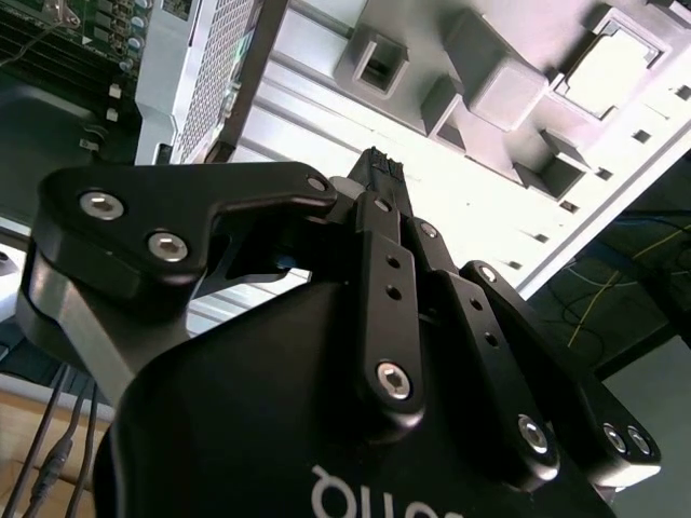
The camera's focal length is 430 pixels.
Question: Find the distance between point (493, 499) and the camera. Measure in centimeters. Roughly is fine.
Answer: about 7 cm

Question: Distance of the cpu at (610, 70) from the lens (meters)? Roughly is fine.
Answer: about 0.30 m

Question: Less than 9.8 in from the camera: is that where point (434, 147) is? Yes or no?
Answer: no

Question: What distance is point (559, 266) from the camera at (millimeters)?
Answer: about 440 mm

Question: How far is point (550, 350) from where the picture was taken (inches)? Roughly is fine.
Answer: about 4 in

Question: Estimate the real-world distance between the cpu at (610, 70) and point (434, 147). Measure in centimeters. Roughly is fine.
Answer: about 14 cm

